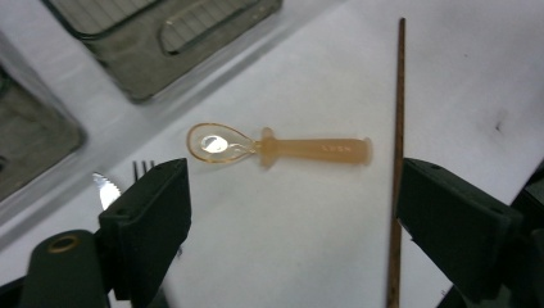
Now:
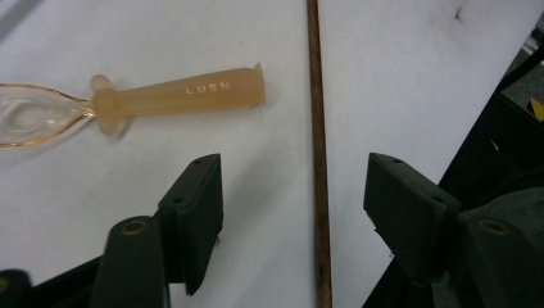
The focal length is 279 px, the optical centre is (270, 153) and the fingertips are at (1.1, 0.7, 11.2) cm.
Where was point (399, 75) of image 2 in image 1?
[455, 161]
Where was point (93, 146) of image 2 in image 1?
[249, 172]
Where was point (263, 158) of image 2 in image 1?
[358, 201]
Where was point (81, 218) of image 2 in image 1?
[234, 218]
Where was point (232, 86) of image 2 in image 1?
[352, 150]
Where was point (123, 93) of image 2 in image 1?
[280, 141]
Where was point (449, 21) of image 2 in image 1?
[491, 130]
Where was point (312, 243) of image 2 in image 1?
[386, 269]
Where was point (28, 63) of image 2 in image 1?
[222, 111]
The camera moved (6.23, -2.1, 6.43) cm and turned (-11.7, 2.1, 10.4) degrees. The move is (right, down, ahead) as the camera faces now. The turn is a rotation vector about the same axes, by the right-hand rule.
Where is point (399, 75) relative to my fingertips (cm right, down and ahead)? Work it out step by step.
Same point in image 1: (455, 161)
Lens distortion: small
With the camera's turn undone = (455, 161) rotated by (11.7, -2.1, -10.4) degrees = (439, 71)
Parallax in x = 439 - 399 = 40 px
Pixels from centre = 439 - 270 = 169 px
Depth = (focal length × move right - pixels from centre × move ahead) / parallax = (279 × 6.23 - 169 × 6.43) / 40 = (1738.17 - 1086.67) / 40 = 651.5 / 40 = 16.3 cm
Right of the camera = (x - centre x) × depth / focal length = (399 - 270) × 16.3 / 279 = 7.5 cm
Down from the camera = (y - centre y) × depth / focal length = (75 - 153) × 16.3 / 279 = -4.6 cm
From the fingertips = (right, down, depth) - fingertips = (7.5, -4.6, 16.3) - (1.1, 0.7, 11.2) = (6.4, -5.3, 5.1) cm
Would closing now pinch that exact spot? no
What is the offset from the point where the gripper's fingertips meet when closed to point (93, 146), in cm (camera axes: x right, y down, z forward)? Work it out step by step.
Same point in image 1: (249, 172)
Lens distortion: small
With the camera's turn undone = (249, 172) rotated by (11.7, -2.1, -10.4) degrees = (237, 120)
Parallax in x = 237 - 93 = 144 px
Pixels from centre = 237 - 270 = -33 px
Depth = (focal length × move right - pixels from centre × move ahead) / parallax = (279 × 6.23 - (-33) × 6.43) / 144 = (1738.17 - (-212.19)) / 144 = 1950.36 / 144 = 13.5 cm
Right of the camera = (x - centre x) × depth / focal length = (93 - 270) × 13.5 / 279 = -8.6 cm
Down from the camera = (y - centre y) × depth / focal length = (146 - 153) × 13.5 / 279 = -0.3 cm
From the fingertips = (right, down, depth) - fingertips = (-8.6, -0.3, 13.5) - (1.1, 0.7, 11.2) = (-9.7, -1.0, 2.3) cm
Would closing now pinch that exact spot? no
